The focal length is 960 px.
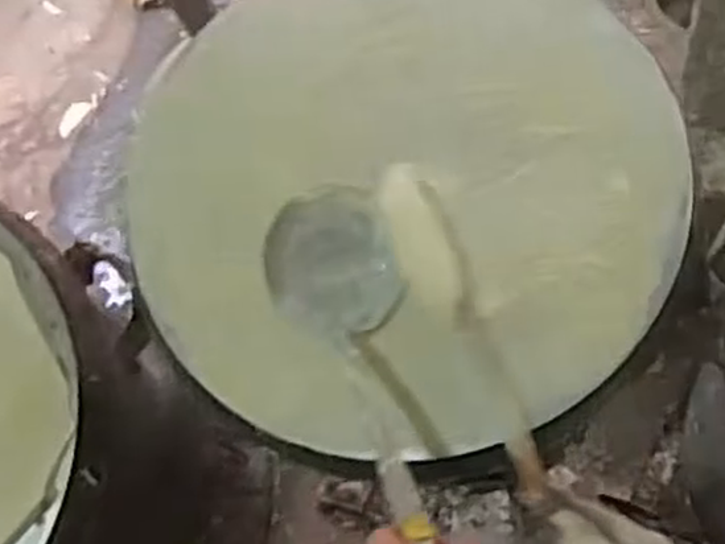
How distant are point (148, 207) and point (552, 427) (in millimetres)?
313

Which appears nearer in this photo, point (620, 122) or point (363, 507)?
point (620, 122)

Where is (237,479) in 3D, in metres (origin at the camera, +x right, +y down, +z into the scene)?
(-0.126, 0.217, 1.040)

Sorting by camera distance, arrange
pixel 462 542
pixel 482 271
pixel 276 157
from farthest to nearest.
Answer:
pixel 462 542, pixel 276 157, pixel 482 271

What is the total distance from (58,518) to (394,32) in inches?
16.46

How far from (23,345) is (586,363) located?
0.380 m

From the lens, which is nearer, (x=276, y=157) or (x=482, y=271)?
(x=482, y=271)

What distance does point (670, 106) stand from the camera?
660 mm

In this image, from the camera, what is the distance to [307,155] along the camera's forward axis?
0.707 m

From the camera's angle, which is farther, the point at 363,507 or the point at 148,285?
the point at 363,507

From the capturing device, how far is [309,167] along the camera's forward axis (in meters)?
0.701

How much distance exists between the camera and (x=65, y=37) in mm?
1771

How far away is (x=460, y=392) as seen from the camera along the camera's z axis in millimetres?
621

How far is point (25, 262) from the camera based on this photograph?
705 mm

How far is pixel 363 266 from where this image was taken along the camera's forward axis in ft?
2.147

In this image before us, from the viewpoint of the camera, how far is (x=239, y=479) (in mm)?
1047

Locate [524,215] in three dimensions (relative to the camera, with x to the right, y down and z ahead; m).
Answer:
(0.113, -0.039, 0.651)

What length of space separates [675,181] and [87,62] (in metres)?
1.358

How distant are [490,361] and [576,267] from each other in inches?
3.44

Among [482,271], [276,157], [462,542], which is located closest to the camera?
[482,271]

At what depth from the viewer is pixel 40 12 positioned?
1.785 metres

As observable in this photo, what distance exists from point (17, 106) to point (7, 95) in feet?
0.075

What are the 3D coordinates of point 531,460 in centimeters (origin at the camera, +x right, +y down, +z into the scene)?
(10.7, 11.8, 59.4)
